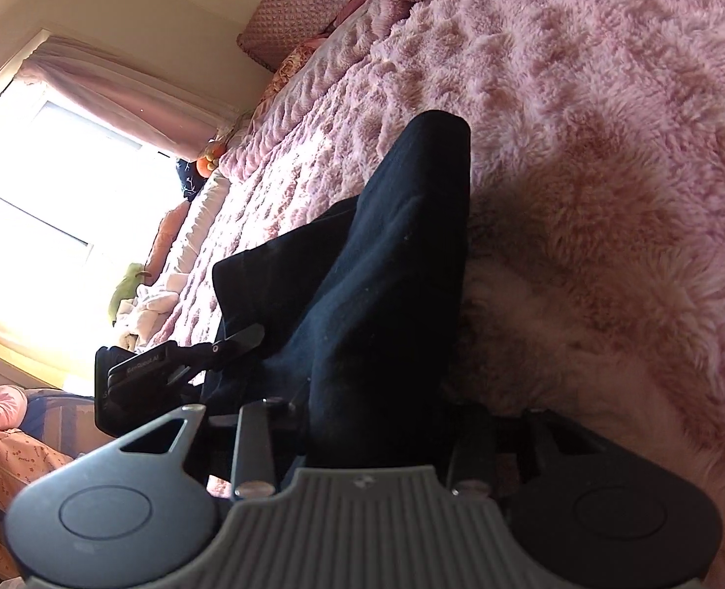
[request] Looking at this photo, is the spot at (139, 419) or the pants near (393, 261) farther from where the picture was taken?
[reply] spot at (139, 419)
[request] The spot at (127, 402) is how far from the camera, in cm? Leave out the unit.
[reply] 24.3
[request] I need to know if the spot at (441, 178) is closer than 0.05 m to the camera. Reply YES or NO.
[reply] NO
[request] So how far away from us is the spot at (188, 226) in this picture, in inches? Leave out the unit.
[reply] 65.3
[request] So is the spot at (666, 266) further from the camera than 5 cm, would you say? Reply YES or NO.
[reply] YES
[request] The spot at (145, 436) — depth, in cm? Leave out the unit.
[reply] 7.0
